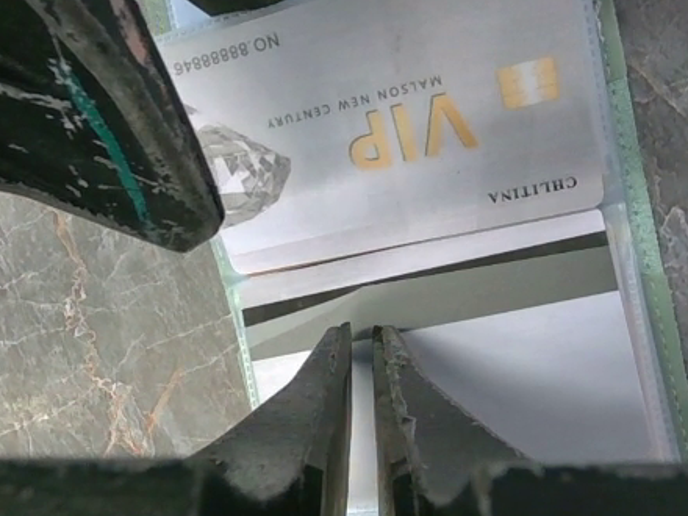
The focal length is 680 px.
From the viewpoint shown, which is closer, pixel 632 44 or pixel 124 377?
pixel 632 44

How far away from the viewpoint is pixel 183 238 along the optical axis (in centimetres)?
11.2

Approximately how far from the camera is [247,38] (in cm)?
14.6

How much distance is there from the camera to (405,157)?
146 millimetres

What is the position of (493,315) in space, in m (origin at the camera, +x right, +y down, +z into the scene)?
(0.033, 0.012, 0.146)

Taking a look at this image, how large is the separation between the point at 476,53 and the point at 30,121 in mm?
89

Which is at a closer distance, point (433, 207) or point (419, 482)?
point (419, 482)

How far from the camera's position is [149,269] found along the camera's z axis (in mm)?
183

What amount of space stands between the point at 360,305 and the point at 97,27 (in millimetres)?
93

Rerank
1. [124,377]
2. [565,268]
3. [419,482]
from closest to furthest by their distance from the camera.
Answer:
1. [419,482]
2. [565,268]
3. [124,377]

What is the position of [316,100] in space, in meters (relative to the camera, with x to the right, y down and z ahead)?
(-0.006, -0.034, 0.147)

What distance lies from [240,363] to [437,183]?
0.072 metres

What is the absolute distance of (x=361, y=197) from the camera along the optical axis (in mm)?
150

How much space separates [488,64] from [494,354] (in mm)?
62

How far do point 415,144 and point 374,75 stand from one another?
0.056 feet

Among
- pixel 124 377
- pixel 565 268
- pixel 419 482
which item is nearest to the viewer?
pixel 419 482

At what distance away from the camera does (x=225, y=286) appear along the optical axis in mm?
177

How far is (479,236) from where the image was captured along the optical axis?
5.71 inches

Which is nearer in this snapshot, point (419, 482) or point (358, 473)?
point (419, 482)

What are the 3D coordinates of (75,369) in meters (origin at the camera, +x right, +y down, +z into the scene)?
(-0.075, 0.032, 0.193)

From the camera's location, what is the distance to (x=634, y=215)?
0.484 ft

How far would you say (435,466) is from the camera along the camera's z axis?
0.074m

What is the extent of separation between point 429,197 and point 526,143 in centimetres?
2.3
